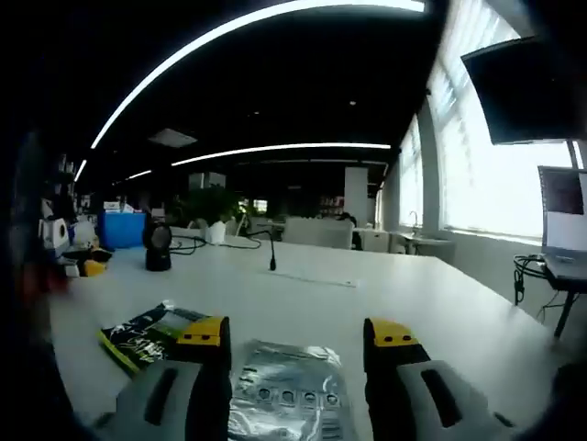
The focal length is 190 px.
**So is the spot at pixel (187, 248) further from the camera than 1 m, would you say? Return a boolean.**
False

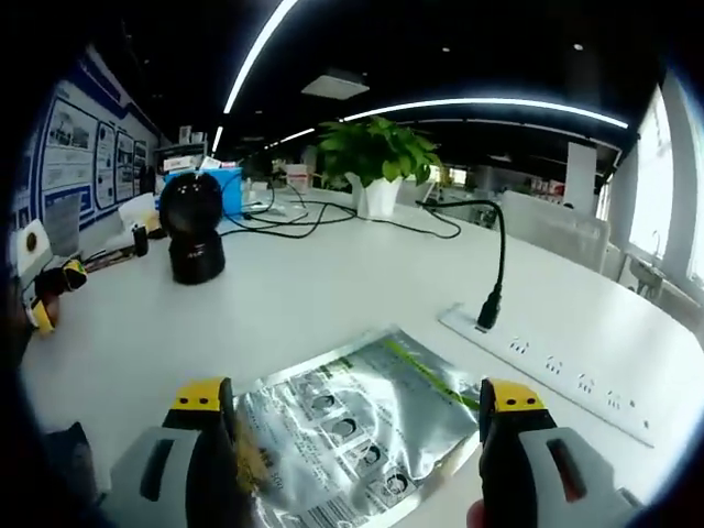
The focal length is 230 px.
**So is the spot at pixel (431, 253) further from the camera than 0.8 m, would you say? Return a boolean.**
False

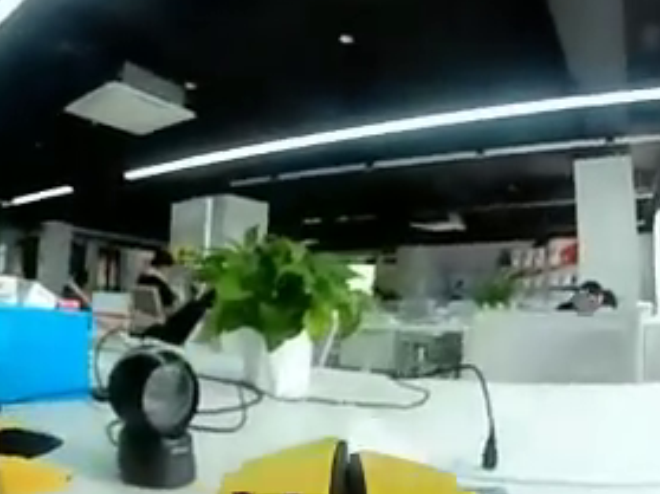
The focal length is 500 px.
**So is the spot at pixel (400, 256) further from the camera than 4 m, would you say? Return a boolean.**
True

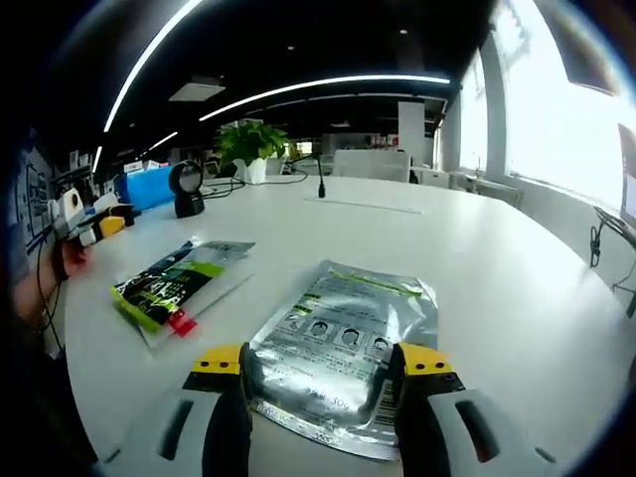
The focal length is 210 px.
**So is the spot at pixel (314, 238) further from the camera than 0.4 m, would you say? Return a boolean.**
False

